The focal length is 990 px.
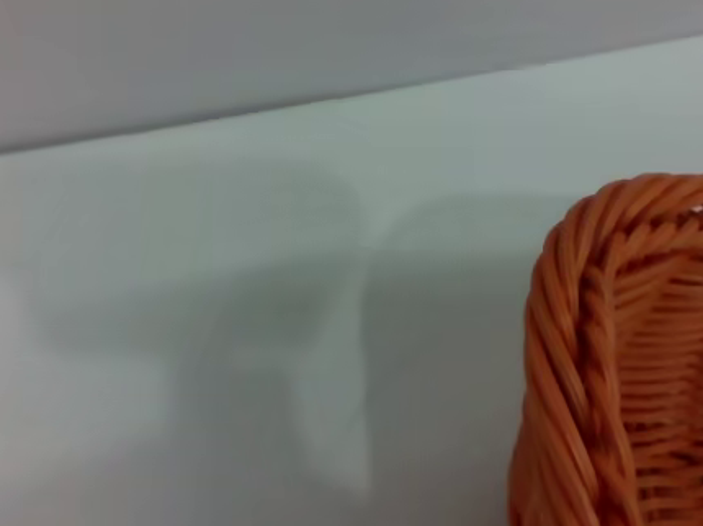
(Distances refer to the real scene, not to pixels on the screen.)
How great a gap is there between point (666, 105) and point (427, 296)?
144 millimetres

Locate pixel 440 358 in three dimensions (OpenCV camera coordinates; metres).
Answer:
(0.033, 0.036, 0.374)

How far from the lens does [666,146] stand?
42.7cm

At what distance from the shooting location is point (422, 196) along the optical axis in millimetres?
402

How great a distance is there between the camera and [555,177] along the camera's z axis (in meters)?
0.414

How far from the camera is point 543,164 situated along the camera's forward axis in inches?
16.36

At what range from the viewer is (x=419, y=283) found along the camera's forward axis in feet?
1.265

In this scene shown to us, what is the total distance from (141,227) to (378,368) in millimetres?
105

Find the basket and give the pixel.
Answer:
(695, 401)

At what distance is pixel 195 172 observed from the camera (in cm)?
39.2

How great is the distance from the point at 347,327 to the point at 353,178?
0.211 feet

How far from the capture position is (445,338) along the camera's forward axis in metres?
0.377

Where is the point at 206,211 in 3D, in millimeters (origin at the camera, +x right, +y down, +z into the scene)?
(-56, -20, 385)

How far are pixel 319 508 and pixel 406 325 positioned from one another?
76 mm

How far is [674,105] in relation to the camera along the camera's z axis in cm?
43.6
